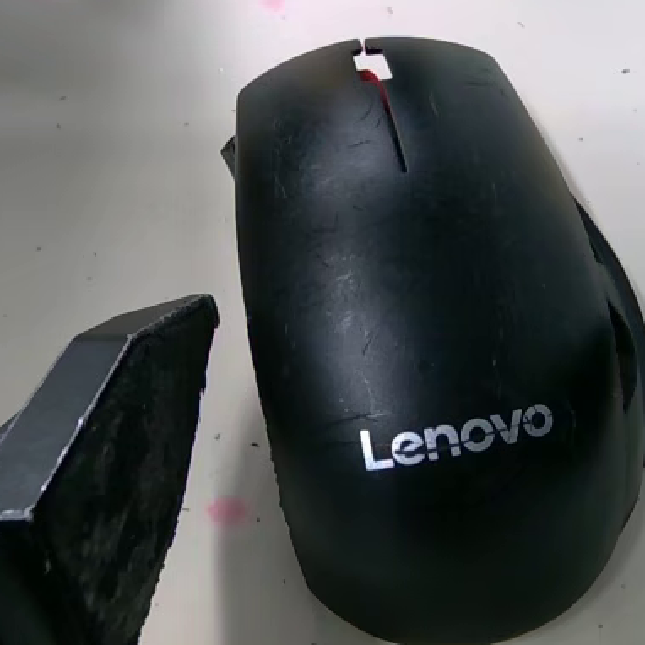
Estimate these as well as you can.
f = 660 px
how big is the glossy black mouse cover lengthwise 11.3 centimetres
